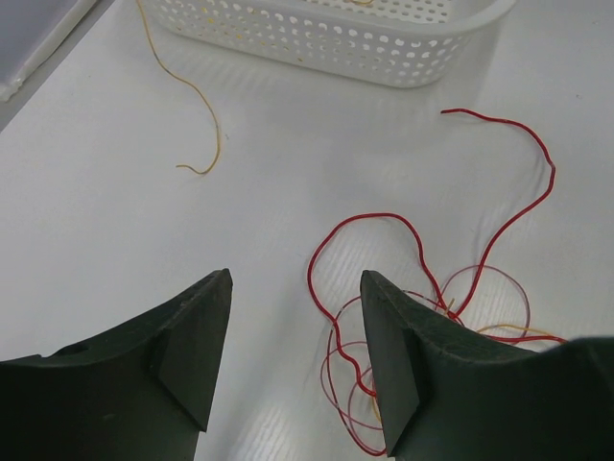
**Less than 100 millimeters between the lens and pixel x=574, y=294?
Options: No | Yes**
No

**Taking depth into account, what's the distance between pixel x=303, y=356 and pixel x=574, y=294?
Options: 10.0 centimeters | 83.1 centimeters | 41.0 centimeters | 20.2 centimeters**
20.2 centimeters

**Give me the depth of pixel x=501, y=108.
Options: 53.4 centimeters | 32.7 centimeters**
32.7 centimeters

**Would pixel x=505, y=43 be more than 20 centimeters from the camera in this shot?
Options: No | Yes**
Yes

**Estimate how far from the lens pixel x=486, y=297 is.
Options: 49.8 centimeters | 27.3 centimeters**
27.3 centimeters

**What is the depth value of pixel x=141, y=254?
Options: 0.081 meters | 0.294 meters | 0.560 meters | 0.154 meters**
0.294 meters

